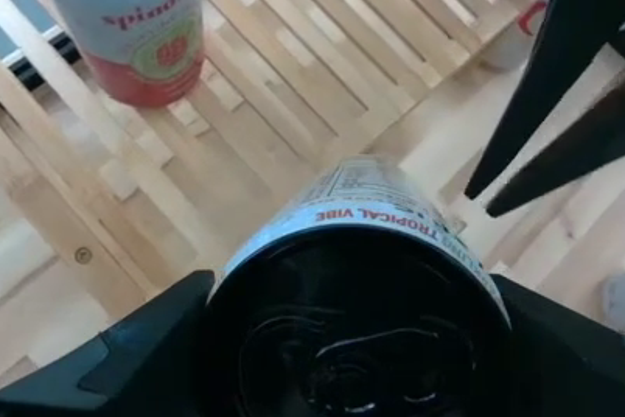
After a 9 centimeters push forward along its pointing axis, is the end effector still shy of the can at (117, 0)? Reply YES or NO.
YES.
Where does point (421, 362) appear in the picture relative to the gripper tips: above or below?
Below.
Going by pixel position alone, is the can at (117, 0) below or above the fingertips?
Above.
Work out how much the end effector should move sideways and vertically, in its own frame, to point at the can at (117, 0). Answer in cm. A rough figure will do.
Left: 8 centimeters; up: 6 centimeters.
